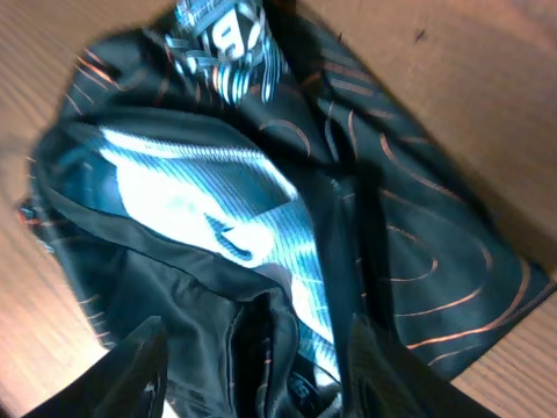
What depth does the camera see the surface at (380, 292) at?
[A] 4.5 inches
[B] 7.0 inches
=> [B] 7.0 inches
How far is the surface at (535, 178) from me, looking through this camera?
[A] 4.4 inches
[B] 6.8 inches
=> [B] 6.8 inches
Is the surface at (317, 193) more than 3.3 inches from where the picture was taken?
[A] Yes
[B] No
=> [A] Yes
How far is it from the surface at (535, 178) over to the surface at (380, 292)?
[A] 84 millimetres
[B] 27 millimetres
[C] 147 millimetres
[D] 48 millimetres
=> [A] 84 millimetres
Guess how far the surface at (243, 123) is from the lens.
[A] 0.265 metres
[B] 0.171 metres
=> [B] 0.171 metres
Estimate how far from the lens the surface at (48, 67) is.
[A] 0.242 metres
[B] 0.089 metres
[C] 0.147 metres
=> [A] 0.242 metres
